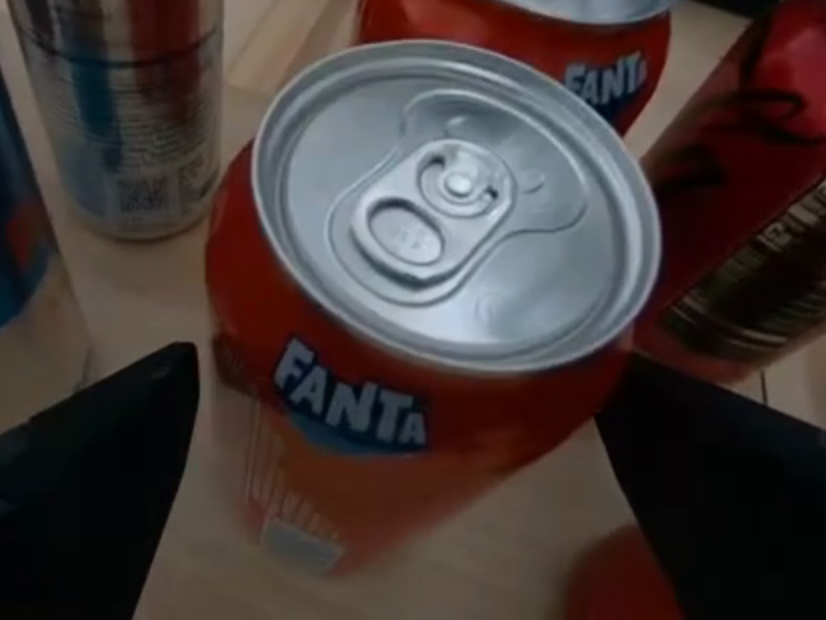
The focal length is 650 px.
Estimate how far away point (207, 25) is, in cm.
16.5
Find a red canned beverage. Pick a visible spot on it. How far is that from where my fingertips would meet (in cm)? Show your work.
Where the fingertips would meet: at (403, 379), depth ≈ 11.0 cm
Red canned beverage: at (433, 249), depth ≈ 8.1 cm
Ahead = object depth - fingertip depth = 8.1 - 11.0 = -2.9 cm
Right of the fingertips ≈ 0.1 cm
Down from the fingertips ≈ -2.1 cm
Distance = √(ahead² + right² + down²) = √((-2.9)² + 0.1² + (-2.1)²) = 3.6 cm
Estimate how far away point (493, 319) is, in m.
0.078
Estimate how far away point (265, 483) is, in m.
0.113
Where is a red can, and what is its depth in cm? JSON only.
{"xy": [811, 163], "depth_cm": 12.9}
